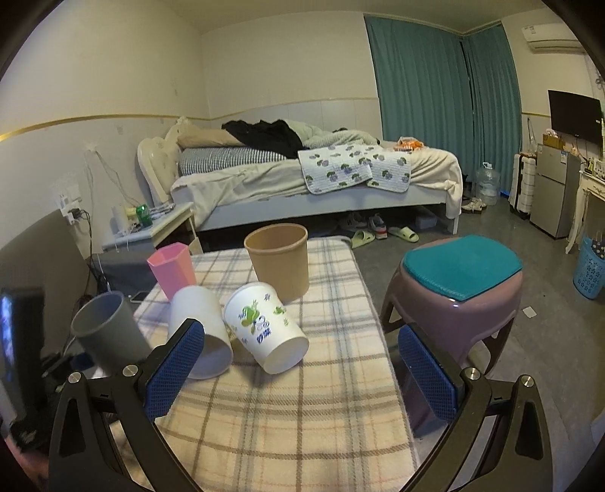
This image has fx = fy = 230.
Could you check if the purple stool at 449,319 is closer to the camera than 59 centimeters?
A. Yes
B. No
A
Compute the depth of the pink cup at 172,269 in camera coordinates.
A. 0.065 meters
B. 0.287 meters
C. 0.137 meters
B
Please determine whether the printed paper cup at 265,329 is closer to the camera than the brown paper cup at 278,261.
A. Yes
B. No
A
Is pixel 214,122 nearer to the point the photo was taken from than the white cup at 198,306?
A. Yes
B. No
B
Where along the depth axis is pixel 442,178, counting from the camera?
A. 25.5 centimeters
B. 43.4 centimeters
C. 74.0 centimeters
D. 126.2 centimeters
D
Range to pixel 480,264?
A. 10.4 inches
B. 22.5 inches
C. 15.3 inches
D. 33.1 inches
C
